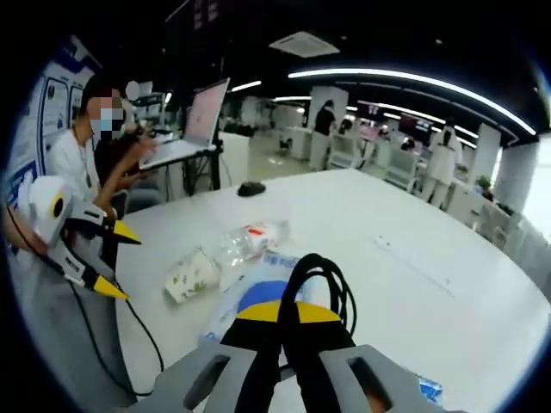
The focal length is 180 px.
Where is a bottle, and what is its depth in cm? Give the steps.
Position in the image: (245, 243)
Edges: (244, 227), (258, 255)
Apparent span = √((258 - 244)² + (255 - 227)²) = 31 px
Real span ≈ 5.8 cm
Distance from the camera = focal length × real span / apparent span = 180 × 5.8 / 31 = 33.7 cm
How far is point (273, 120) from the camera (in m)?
4.557
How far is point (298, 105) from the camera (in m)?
4.472
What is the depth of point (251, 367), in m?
0.045
